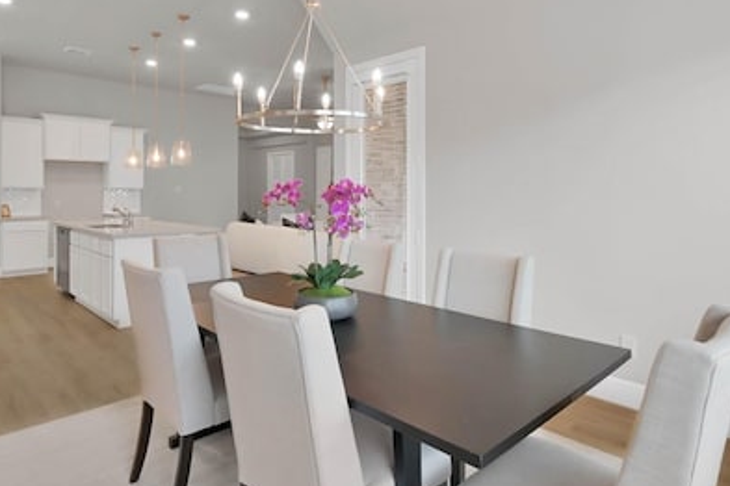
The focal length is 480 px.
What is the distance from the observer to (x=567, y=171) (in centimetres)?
312

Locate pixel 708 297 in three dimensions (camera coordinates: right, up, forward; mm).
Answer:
(1843, -276, 2688)

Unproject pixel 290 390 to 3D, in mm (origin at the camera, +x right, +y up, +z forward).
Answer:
(-190, -364, 1252)

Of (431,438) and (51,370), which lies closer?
(431,438)

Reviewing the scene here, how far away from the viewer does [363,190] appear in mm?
1855

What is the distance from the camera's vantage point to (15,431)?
2.65m

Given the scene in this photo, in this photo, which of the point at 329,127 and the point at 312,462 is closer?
the point at 312,462

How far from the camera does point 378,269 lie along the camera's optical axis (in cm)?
274

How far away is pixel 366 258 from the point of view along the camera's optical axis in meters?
2.80

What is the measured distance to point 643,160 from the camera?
2817 mm

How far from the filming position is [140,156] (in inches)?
222

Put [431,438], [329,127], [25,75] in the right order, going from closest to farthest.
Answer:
[431,438], [329,127], [25,75]

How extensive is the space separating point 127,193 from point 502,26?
23.0 feet

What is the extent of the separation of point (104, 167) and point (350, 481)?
8.01m

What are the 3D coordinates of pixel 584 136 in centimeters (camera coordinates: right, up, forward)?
(138, 69, 302)

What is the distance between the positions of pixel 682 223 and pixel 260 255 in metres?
3.66

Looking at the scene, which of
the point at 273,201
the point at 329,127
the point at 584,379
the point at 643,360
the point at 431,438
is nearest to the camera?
the point at 431,438

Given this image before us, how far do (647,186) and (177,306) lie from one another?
2613 millimetres

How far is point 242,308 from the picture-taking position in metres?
1.29

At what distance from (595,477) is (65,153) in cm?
793

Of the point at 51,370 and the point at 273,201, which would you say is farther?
the point at 51,370

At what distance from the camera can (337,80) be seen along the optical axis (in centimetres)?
450

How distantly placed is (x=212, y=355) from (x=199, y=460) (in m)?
0.55
